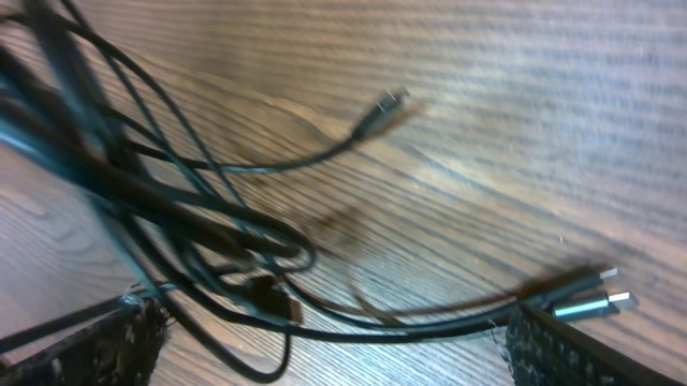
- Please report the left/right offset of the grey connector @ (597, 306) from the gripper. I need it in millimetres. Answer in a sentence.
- The TCP must translate sideways to align with the grey connector @ (597, 306), by 114 mm right.
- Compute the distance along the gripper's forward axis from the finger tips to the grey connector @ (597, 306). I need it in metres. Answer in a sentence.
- The fingertips would draw level with the grey connector @ (597, 306) after a forward move of 0.047 m.
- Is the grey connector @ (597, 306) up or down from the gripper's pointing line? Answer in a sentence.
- For pointing at the grey connector @ (597, 306), the required vertical shift in the tool frame is down.
